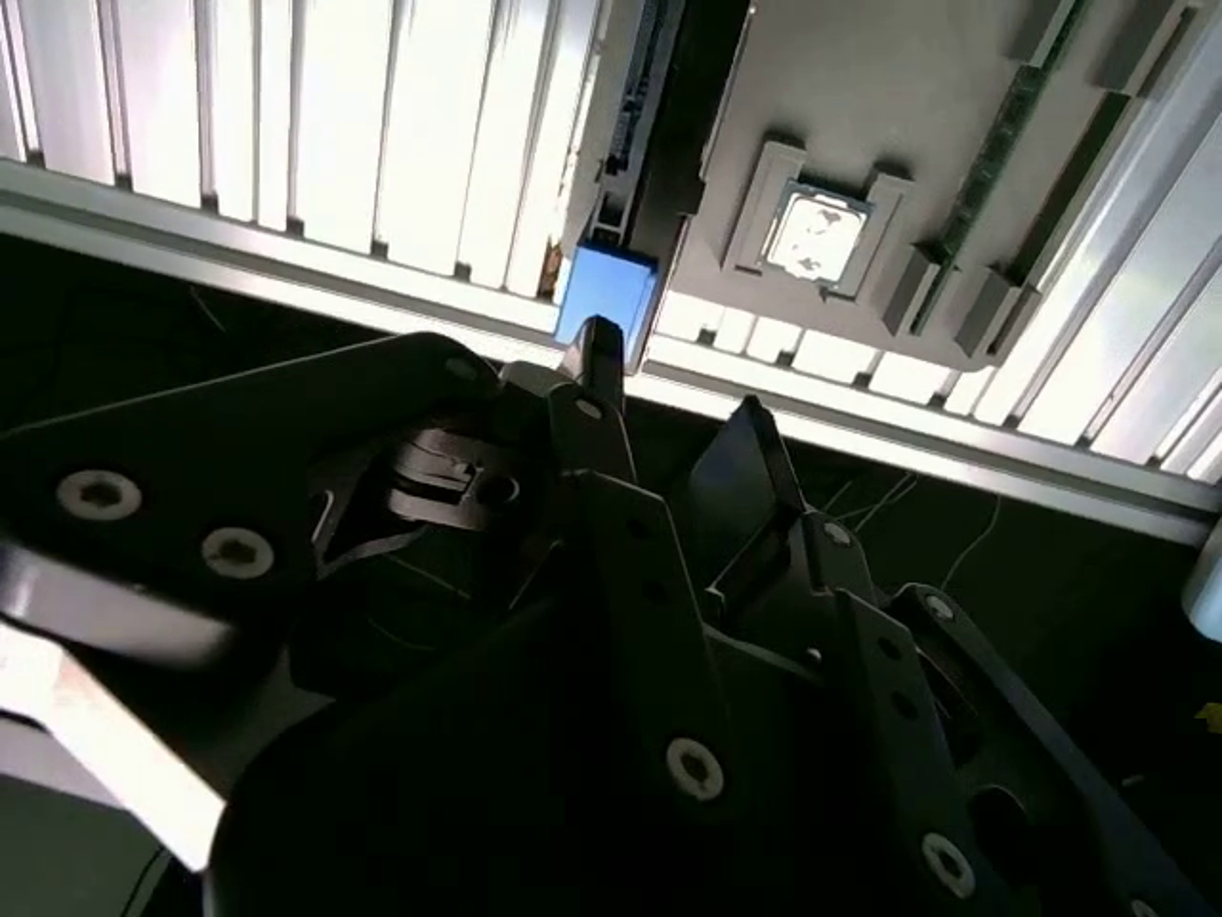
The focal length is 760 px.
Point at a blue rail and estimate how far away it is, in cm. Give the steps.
Location: (608, 295)
Edge pixels: (563, 292), (646, 309)
Span in the image = √((646 − 563)² + (309 − 292)²) = 85 px
Physical span ≈ 2.1 cm
Distance from the camera = focal length × physical span ÷ span in the image = 760 × 2.1 ÷ 85 = 18.8 cm
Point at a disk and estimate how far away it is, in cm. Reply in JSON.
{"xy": [659, 115], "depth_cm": 16.9}
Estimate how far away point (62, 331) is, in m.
1.341
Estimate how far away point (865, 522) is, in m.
1.445
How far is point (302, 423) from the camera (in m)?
0.087
